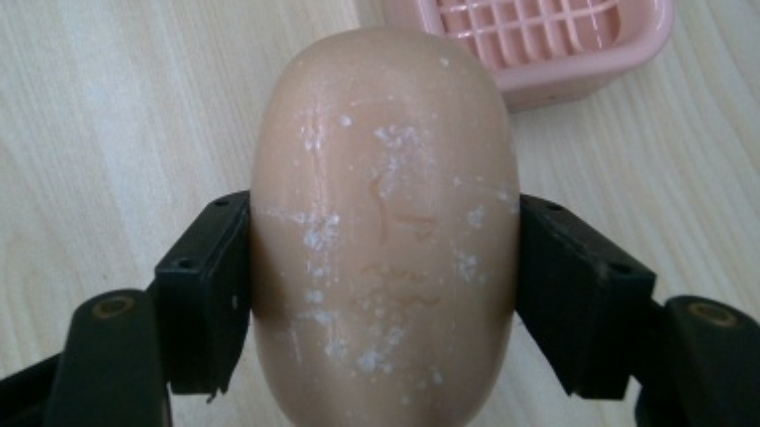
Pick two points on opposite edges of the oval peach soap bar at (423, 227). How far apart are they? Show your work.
Real size ≈ 4.8 cm
Edges: (253, 227), (516, 227)
Size in pixels = 516 - 253 = 263 px
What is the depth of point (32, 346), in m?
0.152
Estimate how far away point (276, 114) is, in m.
0.078
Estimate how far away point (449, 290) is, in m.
0.071
